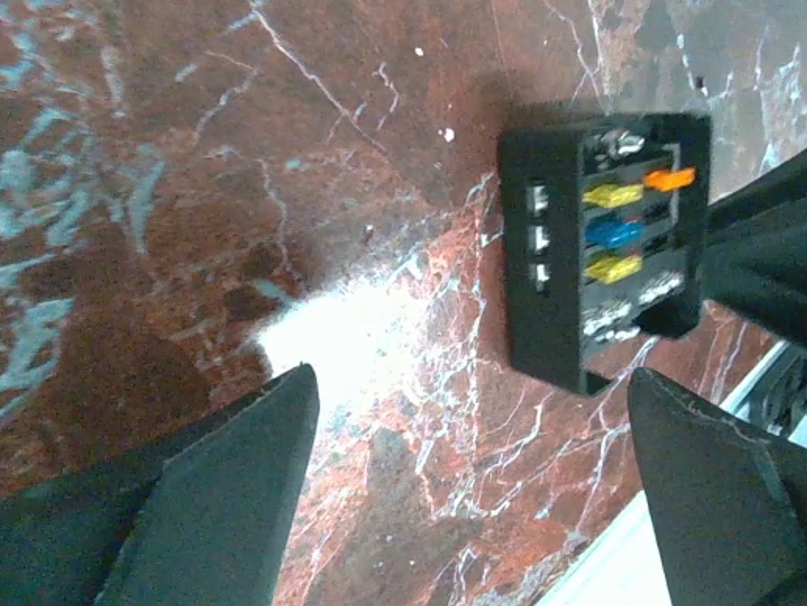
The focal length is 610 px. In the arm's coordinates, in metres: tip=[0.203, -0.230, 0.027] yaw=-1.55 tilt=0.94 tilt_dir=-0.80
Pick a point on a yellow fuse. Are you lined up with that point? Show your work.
Yellow fuse: at (606, 270)
Spot straight below the gripper: (366, 338)
Gap right in the picture: about 0.075 m
Gap up in the picture: about 0.012 m
Picture right, in the arm's axes = (cos(yaw), sin(yaw)) = (cos(-1.55), sin(-1.55)) = (0.021, -1.000)
Picture up, in the arm's axes = (-sin(yaw), cos(yaw)) = (1.000, 0.021)
Move = gap right * picture right + gap up * picture up = 0.075 * (0.021, -1.000) + 0.012 * (1.000, 0.021) = (0.014, -0.075) m
Goal = tip + move = (0.203, -0.230) + (0.014, -0.075) = (0.217, -0.305) m
Distance to move = sqrt(0.014^2 + (-0.075)^2) = 0.076 m
Lined up (within 0.02 m)? 0.076 >= 0.02, so no
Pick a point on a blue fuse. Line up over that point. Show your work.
Blue fuse: at (606, 231)
Spot straight below the gripper: (366, 338)
Gap right in the picture: about 0.078 m
Gap up in the picture: about 0.024 m
Picture right, in the arm's axes = (cos(yaw), sin(yaw)) = (cos(-1.55), sin(-1.55)) = (0.021, -1.000)
Picture up, in the arm's axes = (-sin(yaw), cos(yaw)) = (1.000, 0.021)
Move = gap right * picture right + gap up * picture up = 0.078 * (0.021, -1.000) + 0.024 * (1.000, 0.021) = (0.026, -0.077) m
Goal = tip + move = (0.203, -0.230) + (0.026, -0.077) = (0.229, -0.307) m
Distance to move = sqrt(0.026^2 + (-0.077)^2) = 0.081 m
Lined up before moving (within 0.02 m)? 0.081 >= 0.02, so no
